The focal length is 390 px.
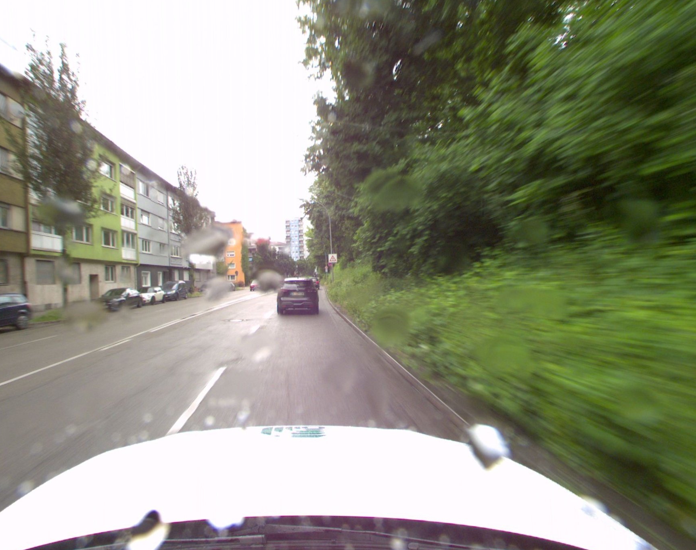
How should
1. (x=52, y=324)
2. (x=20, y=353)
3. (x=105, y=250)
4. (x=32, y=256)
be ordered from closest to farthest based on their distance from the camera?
1. (x=20, y=353)
2. (x=52, y=324)
3. (x=32, y=256)
4. (x=105, y=250)

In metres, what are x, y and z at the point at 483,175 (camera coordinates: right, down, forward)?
(3.00, -2.25, 9.64)

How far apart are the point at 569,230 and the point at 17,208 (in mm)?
24916

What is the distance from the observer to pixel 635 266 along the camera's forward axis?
17.5 ft

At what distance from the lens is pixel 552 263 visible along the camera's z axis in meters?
6.18

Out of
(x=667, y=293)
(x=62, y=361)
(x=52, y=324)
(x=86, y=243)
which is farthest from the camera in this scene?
(x=86, y=243)

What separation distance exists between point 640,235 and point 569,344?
3148 mm

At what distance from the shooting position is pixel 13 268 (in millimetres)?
18835

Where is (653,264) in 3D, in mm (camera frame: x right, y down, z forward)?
(3181, -109, 4742)

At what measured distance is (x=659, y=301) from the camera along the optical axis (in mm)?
4253

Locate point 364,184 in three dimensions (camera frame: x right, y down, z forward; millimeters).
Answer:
(363, -2540, 11363)

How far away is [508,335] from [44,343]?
1081 cm

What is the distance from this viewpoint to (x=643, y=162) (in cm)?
525

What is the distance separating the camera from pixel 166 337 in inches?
383

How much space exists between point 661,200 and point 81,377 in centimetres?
849

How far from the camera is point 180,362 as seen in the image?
21.9 ft

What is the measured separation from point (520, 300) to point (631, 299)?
1.34 meters

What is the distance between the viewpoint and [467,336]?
523 centimetres

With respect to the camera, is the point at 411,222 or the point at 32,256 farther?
the point at 32,256

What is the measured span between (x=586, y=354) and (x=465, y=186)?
607cm

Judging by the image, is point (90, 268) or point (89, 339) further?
point (90, 268)

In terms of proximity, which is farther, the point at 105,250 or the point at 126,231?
the point at 126,231

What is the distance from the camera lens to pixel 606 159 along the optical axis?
536 cm
